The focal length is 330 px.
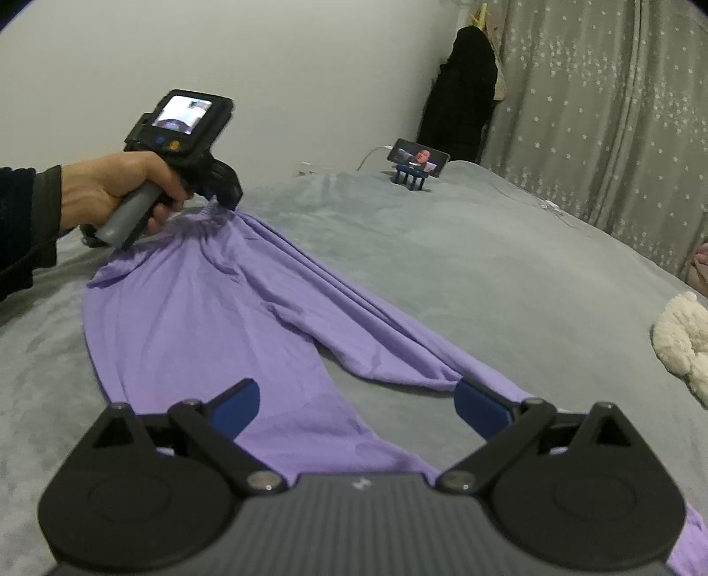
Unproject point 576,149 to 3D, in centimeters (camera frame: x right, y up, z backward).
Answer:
(142.7, 102.5, -166.7)

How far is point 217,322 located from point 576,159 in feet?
7.645

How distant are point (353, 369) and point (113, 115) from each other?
1.056 metres

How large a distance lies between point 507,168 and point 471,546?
2.428 meters

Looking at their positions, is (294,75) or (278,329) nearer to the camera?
(278,329)

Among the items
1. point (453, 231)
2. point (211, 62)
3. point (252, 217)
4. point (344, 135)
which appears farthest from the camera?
point (344, 135)

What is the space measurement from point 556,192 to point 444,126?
34.42 inches

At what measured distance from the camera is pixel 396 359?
26.9 cm

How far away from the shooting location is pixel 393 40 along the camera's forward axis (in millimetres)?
1413

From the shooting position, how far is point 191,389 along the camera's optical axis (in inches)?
7.97

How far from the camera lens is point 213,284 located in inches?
11.91

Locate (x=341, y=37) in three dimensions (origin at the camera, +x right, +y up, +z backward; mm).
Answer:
(-93, 1247, -1169)

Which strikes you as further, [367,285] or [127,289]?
[367,285]

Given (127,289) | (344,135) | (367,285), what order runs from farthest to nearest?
(344,135) → (367,285) → (127,289)

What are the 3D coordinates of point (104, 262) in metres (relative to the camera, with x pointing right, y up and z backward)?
(-0.290, 0.048, -0.287)

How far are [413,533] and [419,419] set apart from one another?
19.0 cm

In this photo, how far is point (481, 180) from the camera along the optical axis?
3.775 feet

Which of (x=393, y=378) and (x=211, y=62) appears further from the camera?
(x=211, y=62)

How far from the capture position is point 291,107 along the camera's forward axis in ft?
3.970

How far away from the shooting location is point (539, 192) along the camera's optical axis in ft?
6.355

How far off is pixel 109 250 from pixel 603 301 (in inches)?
29.78

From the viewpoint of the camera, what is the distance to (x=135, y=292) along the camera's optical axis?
10.48 inches

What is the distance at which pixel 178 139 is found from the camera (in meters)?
0.258
